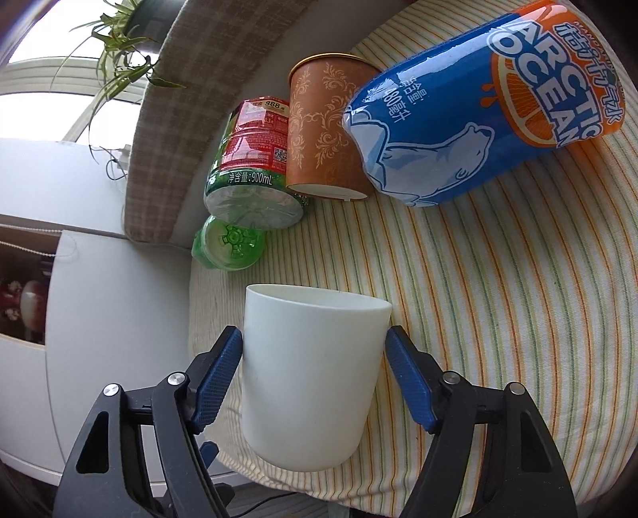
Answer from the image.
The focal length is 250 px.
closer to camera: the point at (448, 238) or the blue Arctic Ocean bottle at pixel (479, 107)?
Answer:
blue Arctic Ocean bottle at pixel (479, 107)
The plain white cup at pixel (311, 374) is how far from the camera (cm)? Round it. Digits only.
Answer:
9
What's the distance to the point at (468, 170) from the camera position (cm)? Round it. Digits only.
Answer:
7
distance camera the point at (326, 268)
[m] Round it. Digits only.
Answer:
0.18
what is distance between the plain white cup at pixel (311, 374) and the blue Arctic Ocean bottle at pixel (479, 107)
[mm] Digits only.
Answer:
112
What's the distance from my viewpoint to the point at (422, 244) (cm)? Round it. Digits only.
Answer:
12
